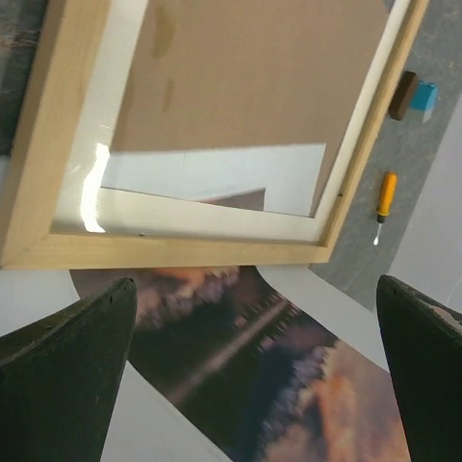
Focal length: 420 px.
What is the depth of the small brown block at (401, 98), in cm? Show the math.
True span ~ 6.6 cm
Opposite edges: (394, 118), (412, 72)
Apparent span = sqrt((412 - 394)**2 + (118 - 72)**2) = 49 px
Depth = focal length * true span / apparent span = 420 * 6.6 / 49 = 56.6 cm
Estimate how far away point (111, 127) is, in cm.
24.8
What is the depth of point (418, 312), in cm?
10.9
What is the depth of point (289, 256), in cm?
46.1
